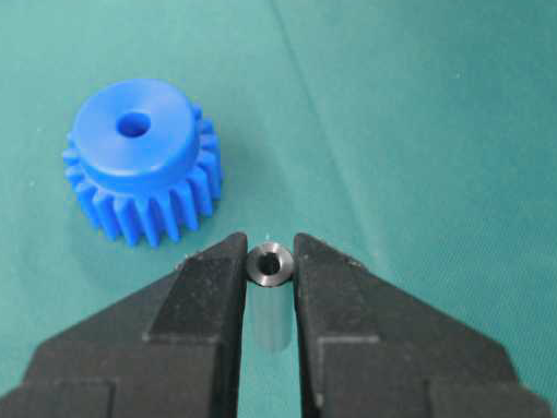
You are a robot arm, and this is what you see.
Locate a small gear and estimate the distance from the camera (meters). (142, 159), 0.275 metres
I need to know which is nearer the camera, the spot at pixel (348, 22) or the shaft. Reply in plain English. Comparing the spot at pixel (348, 22) with the shaft, the nearer to the camera is the shaft.
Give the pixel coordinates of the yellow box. I can't find the yellow box in this picture.
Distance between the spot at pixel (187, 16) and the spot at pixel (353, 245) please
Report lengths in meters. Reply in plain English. The Euclidean distance from the spot at pixel (187, 16) to the spot at pixel (353, 245) measures 0.159 metres.
